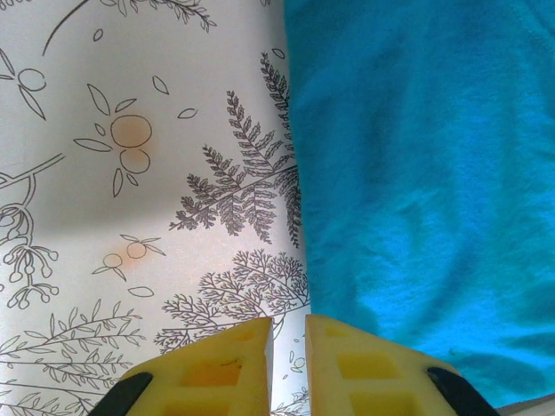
Operator: So how far away from us is the point at x=349, y=229 in this picture?
Robot: 5.4 inches
Operator: Give me the depth of the point at x=141, y=323.
Robot: 5.4 inches
Operator: How much distance lies between the point at x=349, y=229 and the point at x=290, y=120, point to point?
Robot: 1.9 inches
Operator: distance camera the point at x=42, y=386
Robot: 5.2 inches
Operator: Please report the distance between the lens and the point at x=290, y=120.
Robot: 4.7 inches
Operator: Depth reading at the point at x=103, y=367?
Robot: 5.4 inches
Operator: Distance of the point at x=297, y=78 from camera < 8 inches? Answer yes or no.
Robot: Yes
